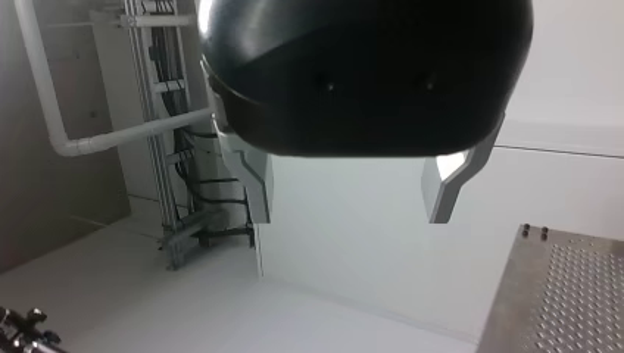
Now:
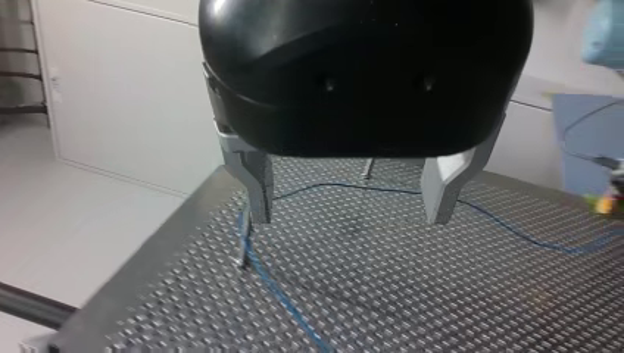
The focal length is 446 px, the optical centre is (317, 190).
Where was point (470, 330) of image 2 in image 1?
out of view
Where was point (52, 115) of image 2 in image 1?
[257, 238]
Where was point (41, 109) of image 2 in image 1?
[245, 230]
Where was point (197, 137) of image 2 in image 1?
[399, 249]
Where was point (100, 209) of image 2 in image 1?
[304, 330]
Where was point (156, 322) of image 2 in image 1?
out of view
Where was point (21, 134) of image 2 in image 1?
[228, 255]
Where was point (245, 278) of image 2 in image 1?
out of view
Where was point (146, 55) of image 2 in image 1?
[346, 171]
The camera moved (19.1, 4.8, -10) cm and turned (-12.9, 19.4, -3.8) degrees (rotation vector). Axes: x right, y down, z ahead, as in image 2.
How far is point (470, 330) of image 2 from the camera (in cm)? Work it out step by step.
Match in image 1: out of view, so can't triangulate
Estimated depth ≈ 56.2 cm
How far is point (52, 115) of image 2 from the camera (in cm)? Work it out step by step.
Match in image 1: (257, 238)
Lens distortion: small
Corrected for the turn = (257, 238) rotated by (12.9, -19.4, 3.8) degrees = (88, 126)
Disparity in x = 88 - 52 = 36 px
Pixels from centre = 88 - 317 = -229 px
Depth = (focal length · move right - pixels from centre · move ahead) / disparity = (446 · 19.1 - (-229) · (-10)) / 36 = (8518.6 - 2290) / 36 = 6228.6 / 36 = 173.0 cm
